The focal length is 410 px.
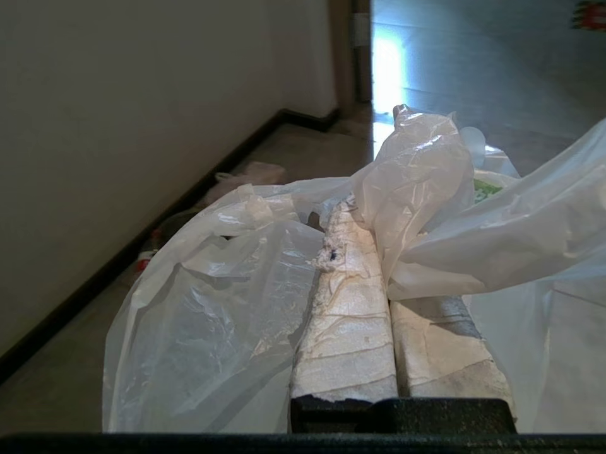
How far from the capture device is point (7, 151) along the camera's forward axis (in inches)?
30.72

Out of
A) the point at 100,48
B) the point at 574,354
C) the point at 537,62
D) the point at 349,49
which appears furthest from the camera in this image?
the point at 537,62

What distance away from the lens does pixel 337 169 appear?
1.222m

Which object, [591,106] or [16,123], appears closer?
[16,123]

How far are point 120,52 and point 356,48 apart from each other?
73.0 cm

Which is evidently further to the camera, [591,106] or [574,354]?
[591,106]

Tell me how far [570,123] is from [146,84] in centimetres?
125.8

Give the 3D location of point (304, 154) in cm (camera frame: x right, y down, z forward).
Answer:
(0.5, -23.2, 131.3)

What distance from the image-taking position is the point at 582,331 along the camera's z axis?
0.757 meters

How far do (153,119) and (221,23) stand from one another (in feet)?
1.060

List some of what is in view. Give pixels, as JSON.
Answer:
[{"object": "trash bag", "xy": [505, 221]}]

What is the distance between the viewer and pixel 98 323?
951 millimetres

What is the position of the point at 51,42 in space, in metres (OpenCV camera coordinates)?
(-0.455, -0.335, 0.783)

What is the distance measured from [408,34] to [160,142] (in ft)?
4.599

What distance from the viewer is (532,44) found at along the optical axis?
5.588 ft

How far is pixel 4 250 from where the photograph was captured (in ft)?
2.705

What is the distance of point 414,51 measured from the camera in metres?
1.772

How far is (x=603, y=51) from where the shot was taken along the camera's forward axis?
1.585m
